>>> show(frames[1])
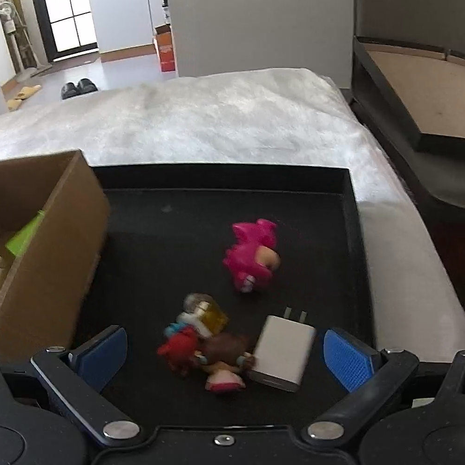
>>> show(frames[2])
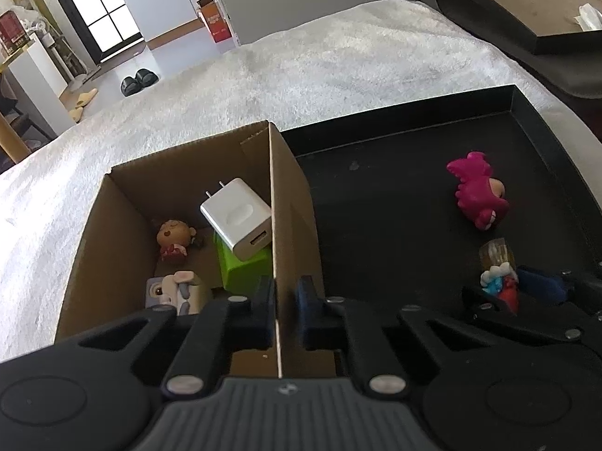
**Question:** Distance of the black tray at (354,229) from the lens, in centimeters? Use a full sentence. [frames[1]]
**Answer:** From the lens, the black tray at (354,229) is about 29.5 cm away.

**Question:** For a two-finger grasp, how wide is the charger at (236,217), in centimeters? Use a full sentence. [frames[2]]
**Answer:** The real-world width of the charger at (236,217) is close to 3.7 cm.

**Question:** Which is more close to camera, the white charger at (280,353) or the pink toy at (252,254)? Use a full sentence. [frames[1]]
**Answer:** Of the white charger at (280,353) and the pink toy at (252,254), the lower depth value goes to the white charger.

